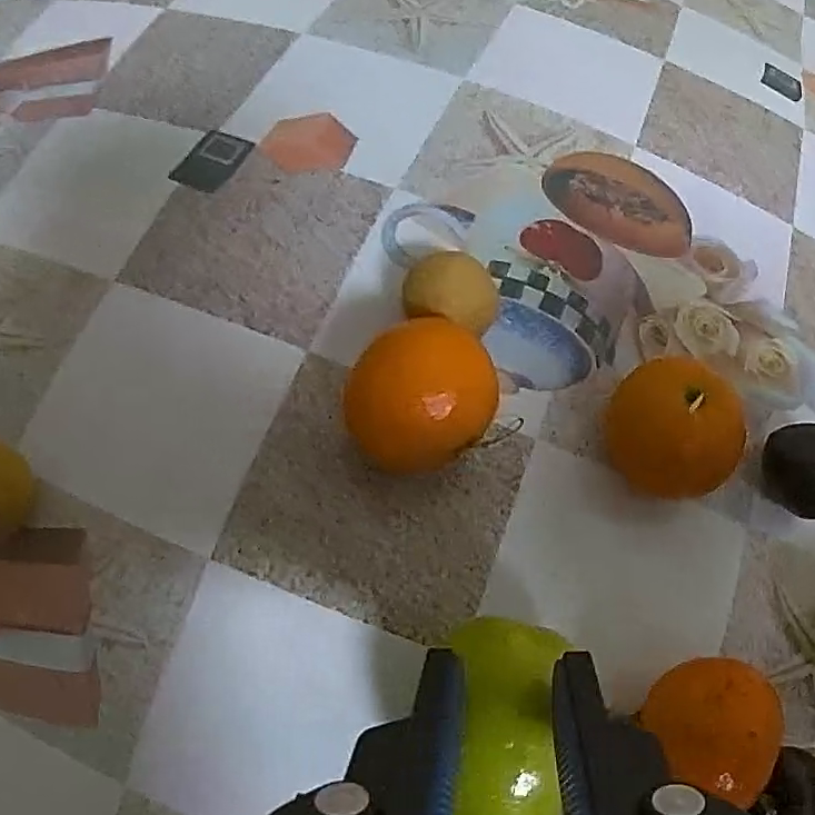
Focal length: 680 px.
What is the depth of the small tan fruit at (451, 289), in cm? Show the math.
True span ≈ 2.6 cm
Edges: (405, 275), (498, 304)
Apparent span = √((498 − 405)² + (304 − 275)²) = 97 px
Distance = focal length × true span ÷ apparent span = 680 × 2.6 ÷ 97 = 18.2 cm
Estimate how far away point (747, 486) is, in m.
0.194
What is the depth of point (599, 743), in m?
0.094
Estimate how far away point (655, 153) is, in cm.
22.4
